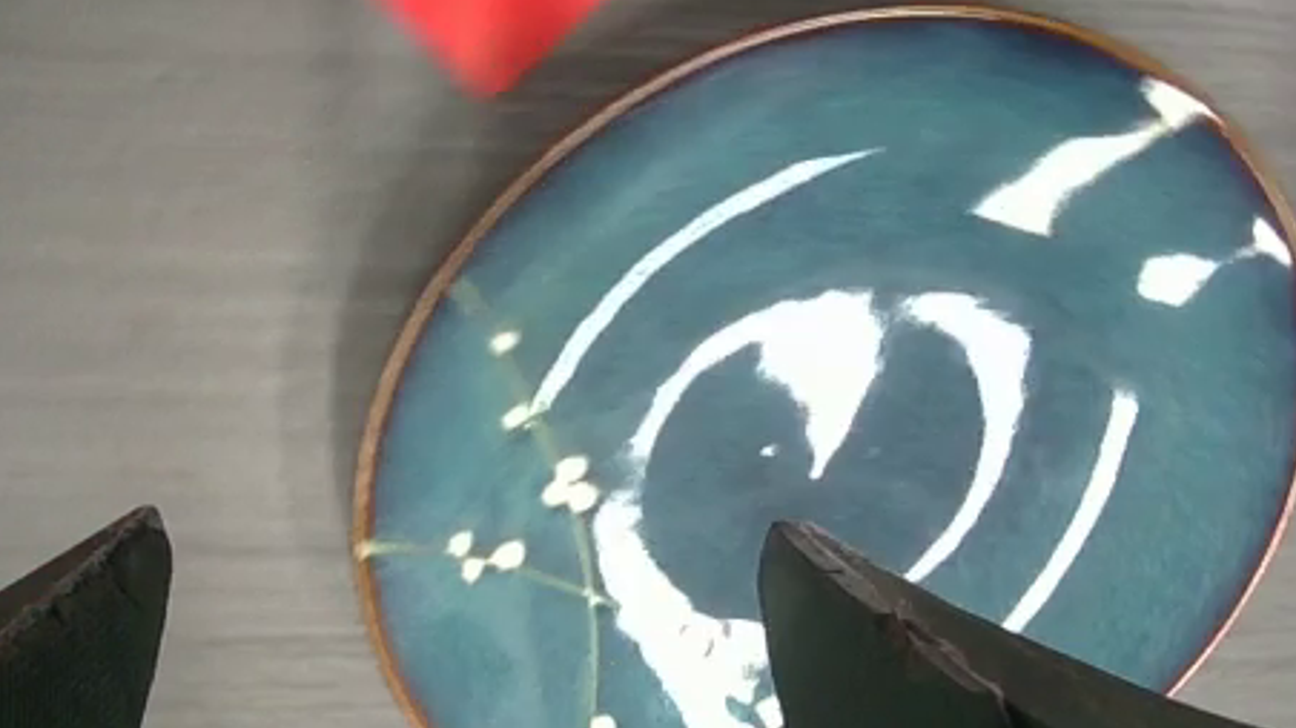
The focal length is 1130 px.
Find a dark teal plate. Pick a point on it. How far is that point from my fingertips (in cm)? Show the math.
Where the fingertips would meet: at (473, 534), depth ≈ 14.9 cm
Dark teal plate: at (927, 282), depth ≈ 25.2 cm
Ahead = object depth - fingertip depth = 25.2 - 14.9 = 10.3 cm
Right of the fingertips ≈ 10.0 cm
Down from the fingertips ≈ -4.4 cm
Distance = √(ahead² + right² + down²) = √(10.3² + 10.0² + (-4.4)²) = 15.0 cm
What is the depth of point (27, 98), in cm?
21.4
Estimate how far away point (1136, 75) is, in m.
0.219
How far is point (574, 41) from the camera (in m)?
0.223
